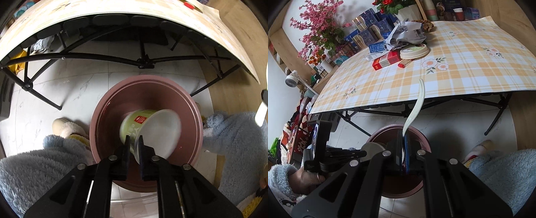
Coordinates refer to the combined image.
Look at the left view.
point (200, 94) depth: 653 millimeters
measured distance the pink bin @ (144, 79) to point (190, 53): 902 millimeters
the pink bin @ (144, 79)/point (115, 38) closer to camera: the pink bin @ (144, 79)
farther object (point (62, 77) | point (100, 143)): point (62, 77)
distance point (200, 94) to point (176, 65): 279 millimeters
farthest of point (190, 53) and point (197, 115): point (190, 53)
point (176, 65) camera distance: 667 millimeters
